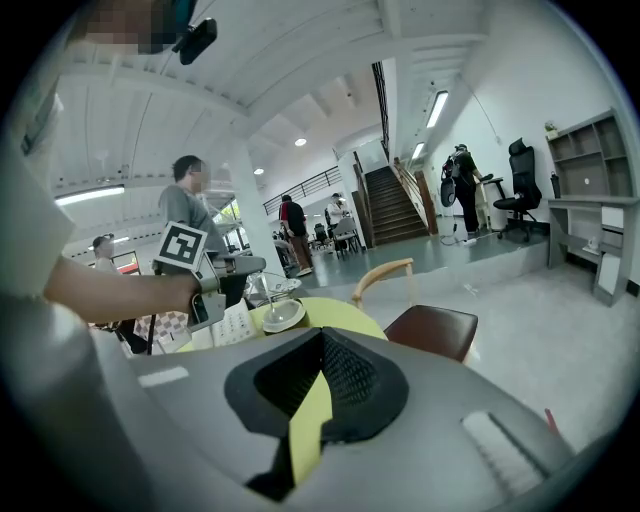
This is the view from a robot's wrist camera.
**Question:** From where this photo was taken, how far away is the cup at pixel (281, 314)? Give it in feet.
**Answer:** 0.9 feet

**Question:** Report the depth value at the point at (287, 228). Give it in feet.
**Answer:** 8.6 feet

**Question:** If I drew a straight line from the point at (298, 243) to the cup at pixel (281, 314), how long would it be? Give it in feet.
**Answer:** 8.0 feet

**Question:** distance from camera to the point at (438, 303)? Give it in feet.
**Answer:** 3.8 feet

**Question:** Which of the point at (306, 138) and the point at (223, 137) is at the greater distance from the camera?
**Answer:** The point at (306, 138)

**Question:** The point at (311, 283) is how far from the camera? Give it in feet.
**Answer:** 6.9 feet

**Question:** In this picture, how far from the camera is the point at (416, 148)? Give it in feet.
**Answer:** 10.0 feet

